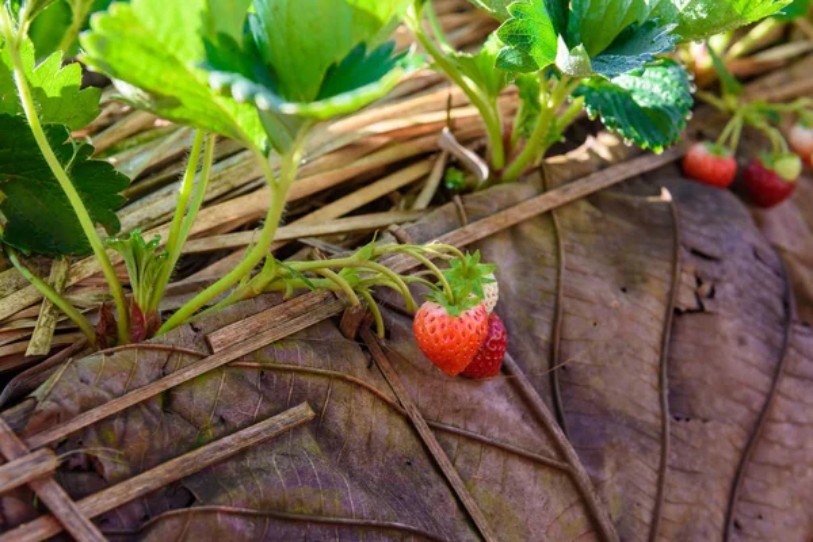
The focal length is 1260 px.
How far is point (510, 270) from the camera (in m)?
0.513
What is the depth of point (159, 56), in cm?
35.9
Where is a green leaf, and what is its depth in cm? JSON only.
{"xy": [340, 80], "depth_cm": 37.7}
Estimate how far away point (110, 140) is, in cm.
52.0
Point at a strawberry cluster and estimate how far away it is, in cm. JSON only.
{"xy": [763, 119], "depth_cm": 66.7}
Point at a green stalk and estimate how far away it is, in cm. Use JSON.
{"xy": [262, 240], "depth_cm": 40.8}
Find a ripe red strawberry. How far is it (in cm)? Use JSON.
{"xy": [450, 335], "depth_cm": 43.3}
